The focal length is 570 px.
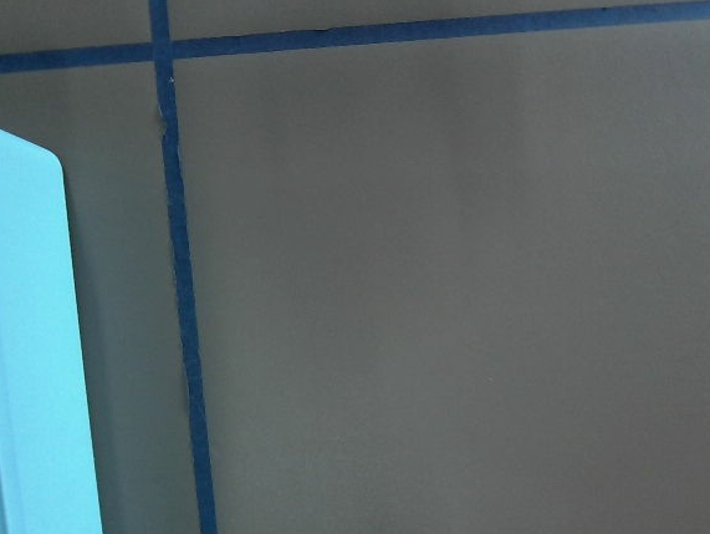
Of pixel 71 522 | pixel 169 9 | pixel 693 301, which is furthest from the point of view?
pixel 693 301

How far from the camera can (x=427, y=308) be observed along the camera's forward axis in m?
0.337

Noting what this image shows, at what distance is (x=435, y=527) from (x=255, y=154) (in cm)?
24.5

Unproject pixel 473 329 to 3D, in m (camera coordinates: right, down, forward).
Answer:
(0.069, 0.036, 0.338)

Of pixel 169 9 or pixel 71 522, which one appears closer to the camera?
pixel 71 522

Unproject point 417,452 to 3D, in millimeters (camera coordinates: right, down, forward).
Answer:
(37, 110, 343)

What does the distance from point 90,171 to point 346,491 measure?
0.239 metres

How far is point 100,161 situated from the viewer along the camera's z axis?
0.325 meters

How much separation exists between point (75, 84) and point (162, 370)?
170 mm

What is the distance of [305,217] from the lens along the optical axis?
331mm

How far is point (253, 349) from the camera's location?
0.336m

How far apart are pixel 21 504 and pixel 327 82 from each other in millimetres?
255

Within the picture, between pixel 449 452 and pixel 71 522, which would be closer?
pixel 71 522

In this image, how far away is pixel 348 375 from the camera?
1.111ft

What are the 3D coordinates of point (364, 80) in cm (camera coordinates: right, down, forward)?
(0.6, -10.6, 32.5)

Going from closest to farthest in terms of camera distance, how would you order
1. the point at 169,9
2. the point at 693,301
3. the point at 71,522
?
the point at 71,522 < the point at 169,9 < the point at 693,301

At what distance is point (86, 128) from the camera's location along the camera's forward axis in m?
0.323

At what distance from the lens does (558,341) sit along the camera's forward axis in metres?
0.340

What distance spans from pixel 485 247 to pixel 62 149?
24.8 centimetres

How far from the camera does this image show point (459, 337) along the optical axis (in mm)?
339

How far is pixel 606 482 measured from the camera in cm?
34.7

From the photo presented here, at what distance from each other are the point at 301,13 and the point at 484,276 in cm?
18.3
